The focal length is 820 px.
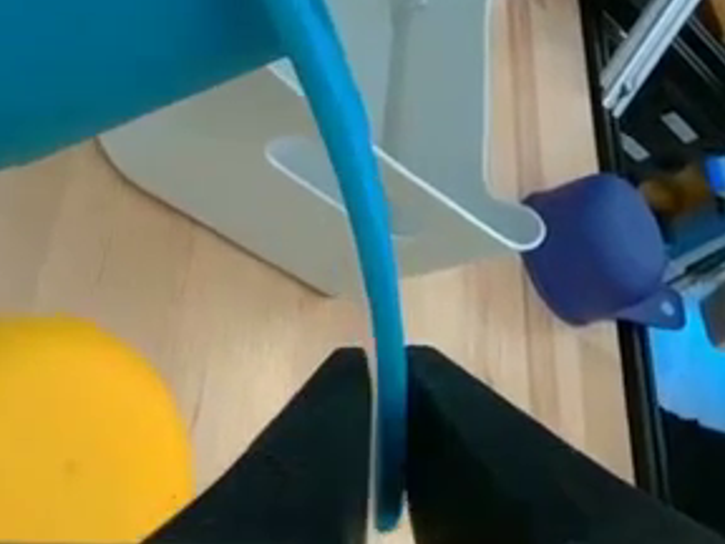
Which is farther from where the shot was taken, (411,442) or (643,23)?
(643,23)

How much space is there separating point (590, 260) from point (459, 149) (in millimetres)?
120

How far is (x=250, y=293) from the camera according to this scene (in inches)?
11.09

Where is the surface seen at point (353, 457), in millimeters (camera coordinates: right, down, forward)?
(-1, 17, 75)

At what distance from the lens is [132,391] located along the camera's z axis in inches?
7.29

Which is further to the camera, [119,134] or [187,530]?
[119,134]

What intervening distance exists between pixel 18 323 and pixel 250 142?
0.270ft

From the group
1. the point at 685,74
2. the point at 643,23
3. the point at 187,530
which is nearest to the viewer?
the point at 187,530

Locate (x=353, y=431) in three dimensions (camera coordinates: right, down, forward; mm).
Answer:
(-1, 15, 79)

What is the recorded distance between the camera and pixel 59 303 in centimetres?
22.6

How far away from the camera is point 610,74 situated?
0.57m

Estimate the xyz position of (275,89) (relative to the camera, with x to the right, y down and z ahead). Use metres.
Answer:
(-0.022, -0.046, 0.204)

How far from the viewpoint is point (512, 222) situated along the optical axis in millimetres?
287

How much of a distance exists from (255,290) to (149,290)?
44 millimetres

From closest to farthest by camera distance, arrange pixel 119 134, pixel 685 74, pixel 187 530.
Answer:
pixel 187 530 → pixel 119 134 → pixel 685 74

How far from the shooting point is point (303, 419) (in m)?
0.08

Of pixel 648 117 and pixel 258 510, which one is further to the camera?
pixel 648 117

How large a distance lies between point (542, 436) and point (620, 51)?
21.63 inches

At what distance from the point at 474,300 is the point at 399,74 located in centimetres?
11.0

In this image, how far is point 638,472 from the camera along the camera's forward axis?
44.3 centimetres

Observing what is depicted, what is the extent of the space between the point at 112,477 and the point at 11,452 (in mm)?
23

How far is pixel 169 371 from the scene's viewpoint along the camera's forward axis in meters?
0.25

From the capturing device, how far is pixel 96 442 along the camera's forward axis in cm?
17.4
